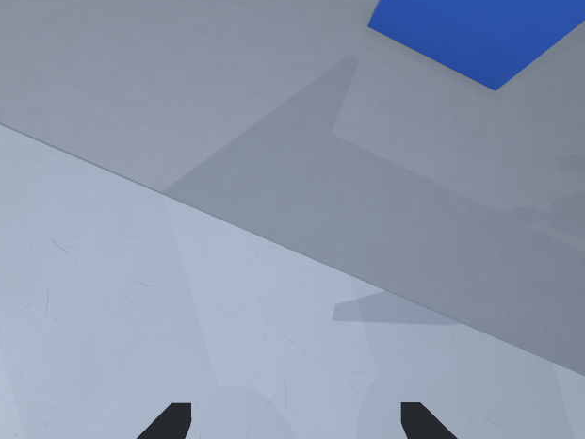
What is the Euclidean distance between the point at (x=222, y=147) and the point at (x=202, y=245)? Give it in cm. 84.7 centimetres.
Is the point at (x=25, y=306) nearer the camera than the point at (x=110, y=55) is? Yes.
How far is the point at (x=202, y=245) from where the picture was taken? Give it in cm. 23.1 centimetres.
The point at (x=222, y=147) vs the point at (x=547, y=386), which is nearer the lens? The point at (x=547, y=386).
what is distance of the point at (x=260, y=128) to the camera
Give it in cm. 107.2 centimetres.
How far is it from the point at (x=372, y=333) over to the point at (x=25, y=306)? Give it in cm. 22.6 centimetres.
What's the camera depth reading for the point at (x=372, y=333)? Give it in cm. 24.0 centimetres.
